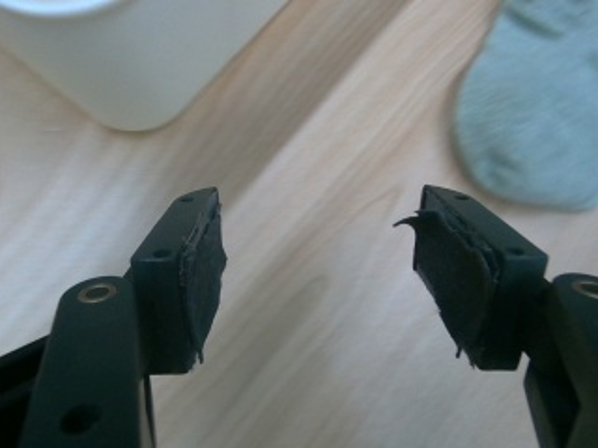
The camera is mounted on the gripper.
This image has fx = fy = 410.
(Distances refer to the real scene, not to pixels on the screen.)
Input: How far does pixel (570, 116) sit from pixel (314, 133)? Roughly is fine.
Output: The distance separating pixel (314, 133) and pixel (570, 116) is roughly 5 in.
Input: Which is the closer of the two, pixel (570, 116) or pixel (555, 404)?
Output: Looking at pixel (570, 116) and pixel (555, 404), the camera sits closer to pixel (555, 404).
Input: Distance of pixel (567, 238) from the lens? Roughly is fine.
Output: The depth of pixel (567, 238) is 7 in.
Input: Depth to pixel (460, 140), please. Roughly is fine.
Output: The range from the camera to pixel (460, 140) is 7 in.
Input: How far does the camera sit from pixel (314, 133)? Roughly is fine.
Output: From the lens, pixel (314, 133) is about 7 in away.
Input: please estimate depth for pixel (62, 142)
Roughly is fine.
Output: The distance from the camera to pixel (62, 142) is 6 in.
